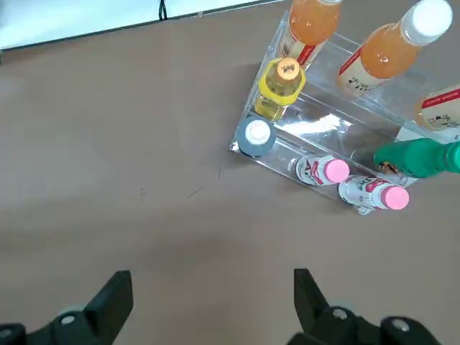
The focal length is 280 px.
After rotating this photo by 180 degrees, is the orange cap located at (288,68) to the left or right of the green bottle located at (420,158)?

right

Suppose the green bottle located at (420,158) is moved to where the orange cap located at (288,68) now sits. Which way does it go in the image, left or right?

left

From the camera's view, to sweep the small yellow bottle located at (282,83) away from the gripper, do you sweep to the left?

no

